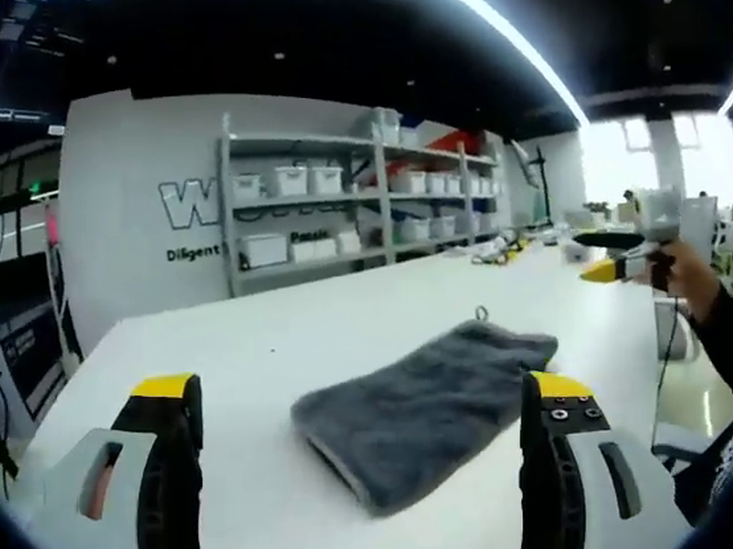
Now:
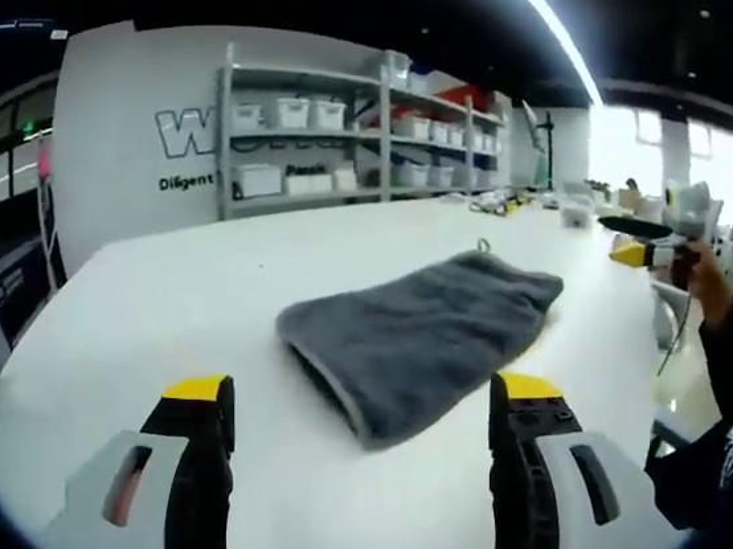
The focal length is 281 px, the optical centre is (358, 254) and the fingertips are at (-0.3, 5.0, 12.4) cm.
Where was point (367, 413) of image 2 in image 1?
[372, 492]
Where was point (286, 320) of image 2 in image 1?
[300, 410]
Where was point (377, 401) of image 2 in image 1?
[381, 483]
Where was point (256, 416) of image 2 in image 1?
[273, 499]
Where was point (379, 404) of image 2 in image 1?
[382, 485]
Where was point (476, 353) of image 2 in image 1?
[472, 430]
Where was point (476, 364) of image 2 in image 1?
[471, 440]
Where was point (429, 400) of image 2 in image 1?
[427, 476]
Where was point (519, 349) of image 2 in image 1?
[513, 418]
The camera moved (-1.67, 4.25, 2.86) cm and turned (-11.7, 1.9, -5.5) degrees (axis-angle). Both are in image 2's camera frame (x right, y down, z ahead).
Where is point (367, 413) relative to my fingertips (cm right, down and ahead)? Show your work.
Same point in image 1: (372, 492)
Lens distortion: too large to triangulate
Depth ≈ 16.0 cm
Right of the camera ≈ 0.6 cm
Down from the camera ≈ 10.3 cm
From the fingertips = (right, down, depth) − fingertips = (0.6, 10.3, 16.0) − (-0.3, 5.0, 12.4) = (0.9, 5.3, 3.6) cm
Between the fingers? no
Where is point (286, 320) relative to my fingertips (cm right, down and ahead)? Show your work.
Same point in image 1: (300, 410)
Lens distortion: too large to triangulate
Depth ≈ 26.3 cm
Right of the camera ≈ -7.0 cm
Down from the camera ≈ 6.5 cm
From the fingertips = (right, down, depth) − fingertips = (-7.0, 6.5, 26.3) − (-0.3, 5.0, 12.4) = (-6.7, 1.5, 13.9) cm
Between the fingers? no
